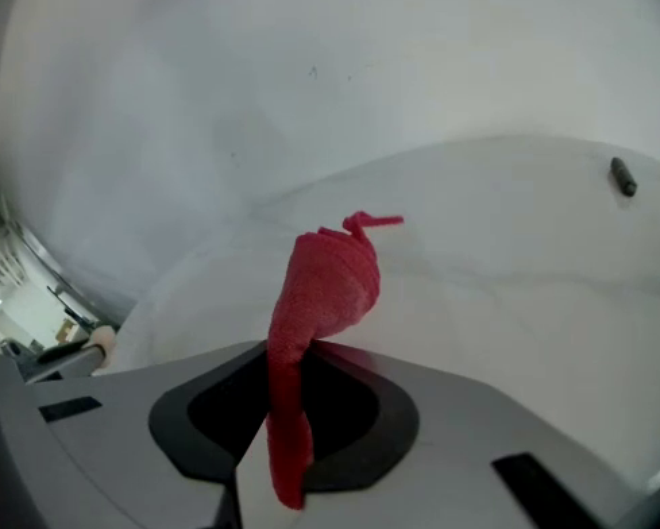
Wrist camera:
As far as I can tell, pixel 249,114 is 318 mm from the camera.
From where the picture was taken, pixel 174,68 is about 221 mm away.
The camera depth at pixel 123,196 is 442 mm.
As far as I can tell, pixel 293,124 is 341 mm from the camera.
The camera depth at pixel 244,186 is 444 mm.
The camera is separated from pixel 244,172 by 414 mm.
